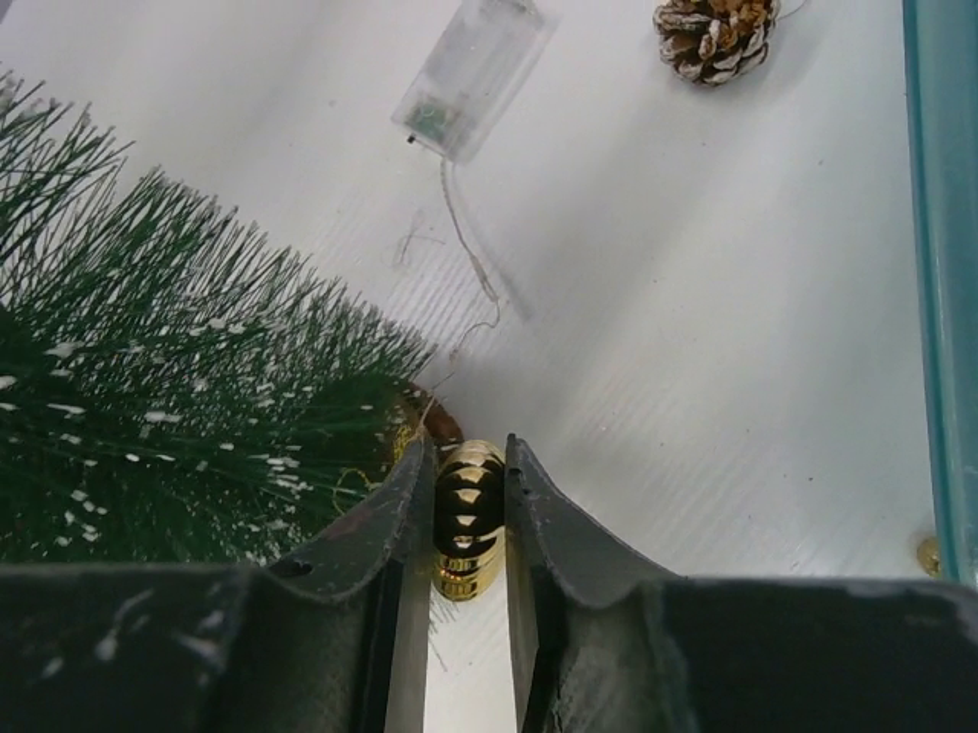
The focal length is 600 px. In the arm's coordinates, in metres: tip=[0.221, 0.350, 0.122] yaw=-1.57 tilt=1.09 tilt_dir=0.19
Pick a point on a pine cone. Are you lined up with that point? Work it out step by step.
Pine cone: pixel (714, 38)
Going straight down, the gripper lands at: (474, 452)
Gap right in the picture ~ 0.068 m
Gap up in the picture ~ 0.149 m
Picture right, in the arm's axes = (cos(yaw), sin(yaw)) = (cos(-1.57), sin(-1.57)) = (0.001, -1.000)
Picture up, in the arm's axes = (-sin(yaw), cos(yaw)) = (1.000, 0.001)
Move = gap right * picture right + gap up * picture up = 0.068 * (0.001, -1.000) + 0.149 * (1.000, 0.001) = (0.149, -0.068) m
Target = tip + move = (0.221, 0.350) + (0.149, -0.068) = (0.370, 0.282) m
Length of the move = sqrt(0.149**2 + (-0.068)**2) = 0.164 m
Lined up (within 0.02 m)? 0.164 >= 0.02, so no
